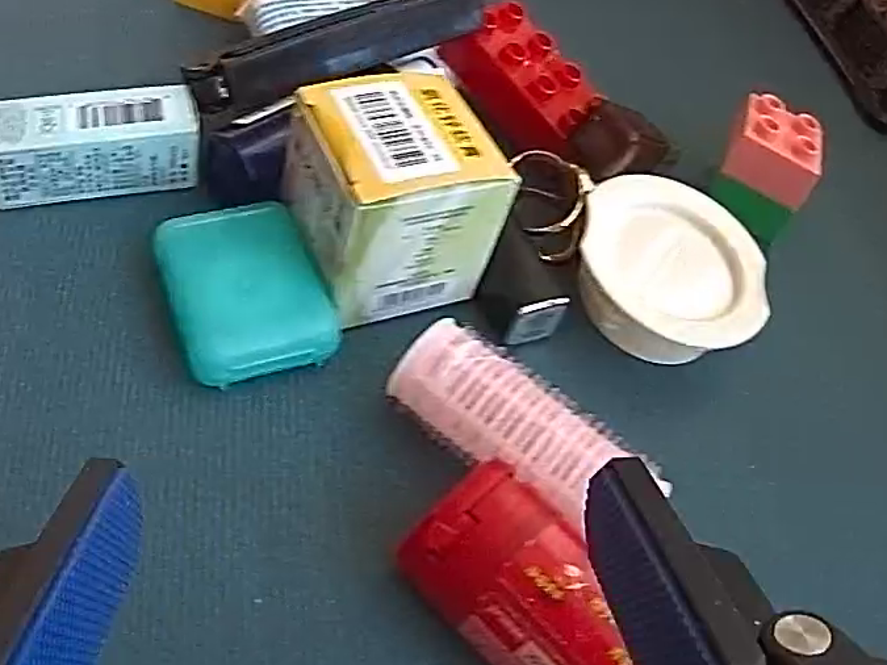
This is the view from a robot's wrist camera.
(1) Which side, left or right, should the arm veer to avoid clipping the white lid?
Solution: left
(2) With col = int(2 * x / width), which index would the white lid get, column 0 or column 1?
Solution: column 1
